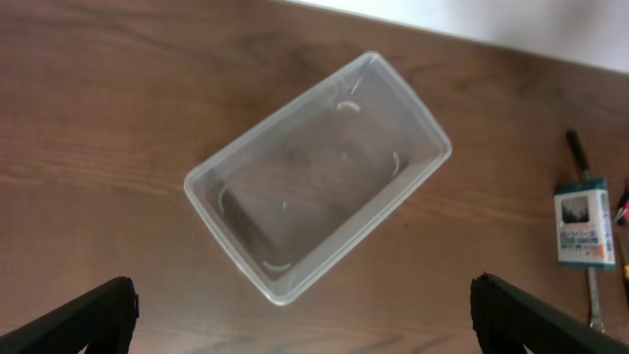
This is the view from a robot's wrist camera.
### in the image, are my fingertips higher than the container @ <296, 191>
no

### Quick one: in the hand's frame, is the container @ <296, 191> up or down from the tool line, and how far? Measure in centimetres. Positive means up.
-15.8

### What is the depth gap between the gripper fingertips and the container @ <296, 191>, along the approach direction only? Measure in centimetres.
35.2

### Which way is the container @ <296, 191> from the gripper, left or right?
left

